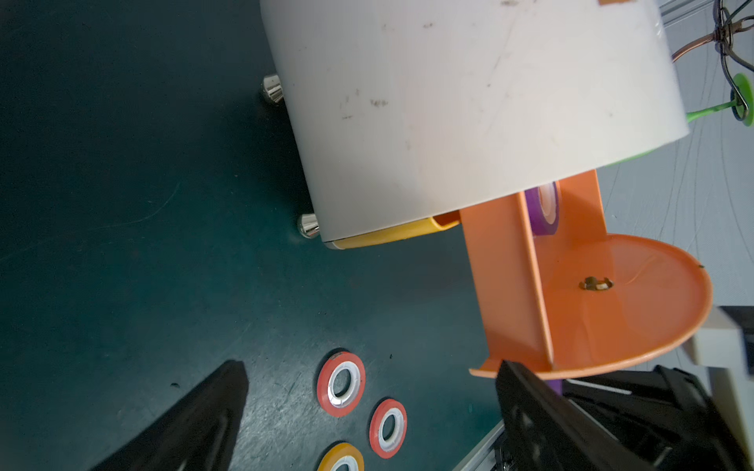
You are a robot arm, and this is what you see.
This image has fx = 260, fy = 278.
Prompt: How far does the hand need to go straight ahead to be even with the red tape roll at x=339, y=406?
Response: 3.7 inches

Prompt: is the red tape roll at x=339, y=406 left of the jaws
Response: yep

